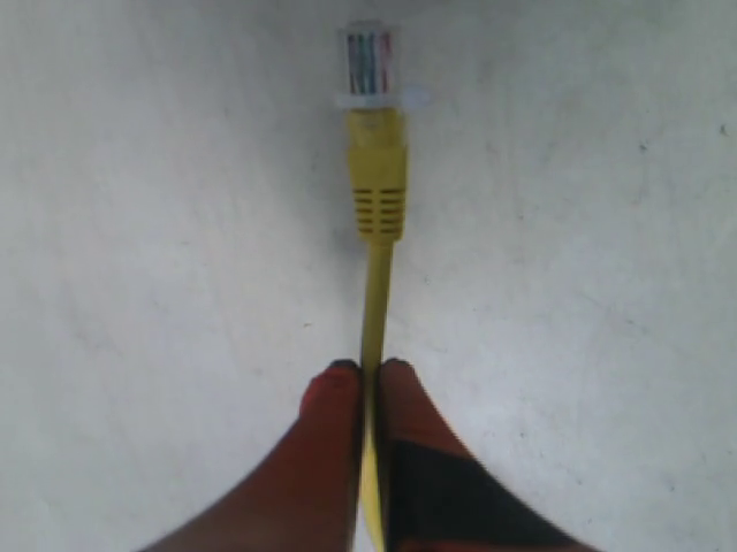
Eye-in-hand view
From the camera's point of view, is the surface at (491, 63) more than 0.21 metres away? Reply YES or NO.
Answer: NO
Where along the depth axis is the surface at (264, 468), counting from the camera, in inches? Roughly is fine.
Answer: Estimated at 3 inches.
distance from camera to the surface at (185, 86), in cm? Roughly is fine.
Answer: Somewhere near 15 centimetres.
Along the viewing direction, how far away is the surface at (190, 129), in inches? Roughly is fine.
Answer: Looks like 6 inches.
